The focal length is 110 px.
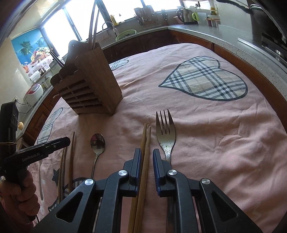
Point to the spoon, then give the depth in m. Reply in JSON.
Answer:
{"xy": [97, 142], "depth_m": 0.181}

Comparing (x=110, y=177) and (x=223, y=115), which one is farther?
(x=223, y=115)

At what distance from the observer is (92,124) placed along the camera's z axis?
229mm

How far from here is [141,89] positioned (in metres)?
0.24

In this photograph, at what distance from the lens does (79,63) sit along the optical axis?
0.13 meters

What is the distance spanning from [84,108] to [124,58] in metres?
0.38

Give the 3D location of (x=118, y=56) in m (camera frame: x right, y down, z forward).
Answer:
(-0.358, -0.866, 1.214)

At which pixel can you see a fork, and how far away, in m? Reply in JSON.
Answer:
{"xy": [166, 133], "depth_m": 0.157}

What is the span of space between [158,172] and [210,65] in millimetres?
284

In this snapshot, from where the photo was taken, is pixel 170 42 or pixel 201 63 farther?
pixel 170 42

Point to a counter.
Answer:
[233,43]

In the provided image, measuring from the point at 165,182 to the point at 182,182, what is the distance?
1.3 cm

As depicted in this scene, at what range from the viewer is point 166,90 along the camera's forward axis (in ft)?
0.71

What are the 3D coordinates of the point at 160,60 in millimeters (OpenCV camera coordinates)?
(48, -204, 318)

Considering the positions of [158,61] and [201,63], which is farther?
[158,61]

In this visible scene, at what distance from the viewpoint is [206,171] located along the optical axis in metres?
0.11

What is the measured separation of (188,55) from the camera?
295 millimetres

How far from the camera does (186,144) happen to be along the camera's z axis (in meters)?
0.14

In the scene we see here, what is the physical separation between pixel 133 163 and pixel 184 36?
0.92 meters

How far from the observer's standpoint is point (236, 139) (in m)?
0.11
